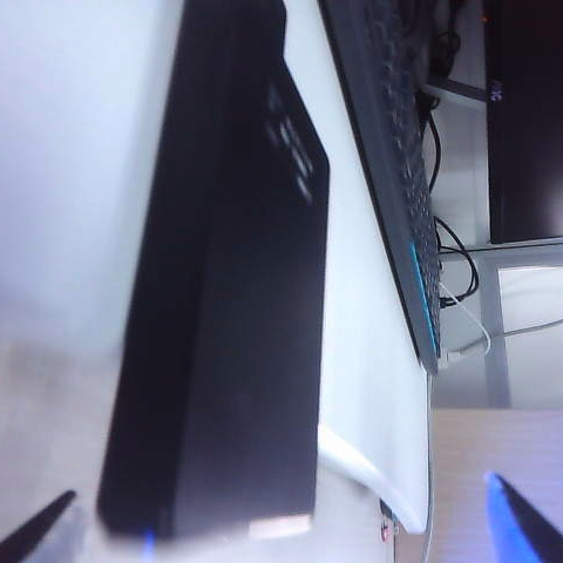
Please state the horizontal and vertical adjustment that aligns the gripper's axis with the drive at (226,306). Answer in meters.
0.012 m to the left / 0.024 m up
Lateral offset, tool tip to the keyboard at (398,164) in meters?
0.046 m to the right
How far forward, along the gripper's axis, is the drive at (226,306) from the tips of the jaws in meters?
approximately 0.024 m
